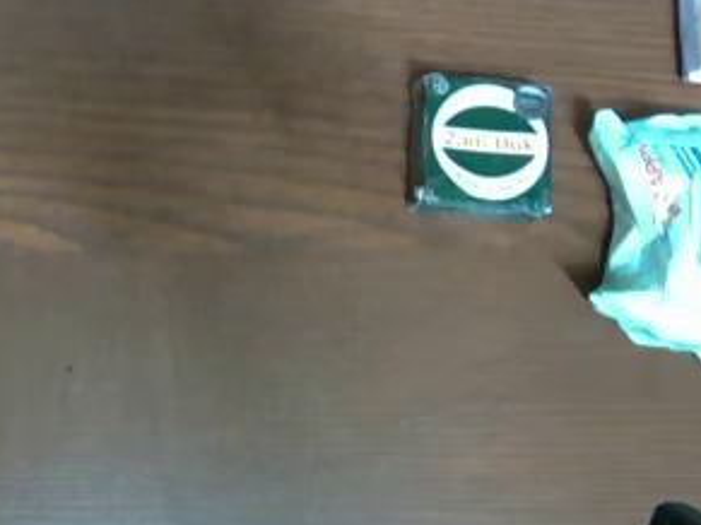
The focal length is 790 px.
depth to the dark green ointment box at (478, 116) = 14.5 inches
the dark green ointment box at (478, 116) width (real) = 2.6 inches
